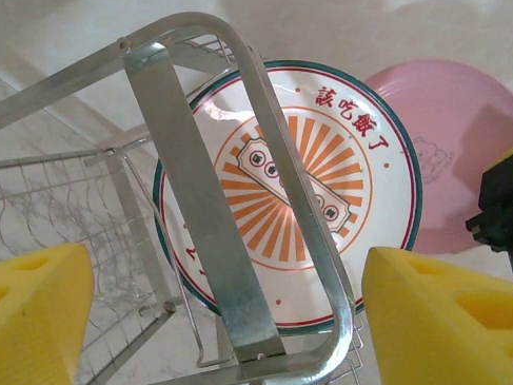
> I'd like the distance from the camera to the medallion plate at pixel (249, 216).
11.1 inches.
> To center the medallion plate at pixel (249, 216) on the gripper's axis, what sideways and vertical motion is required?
Right 0.5 inches / down 4.4 inches.
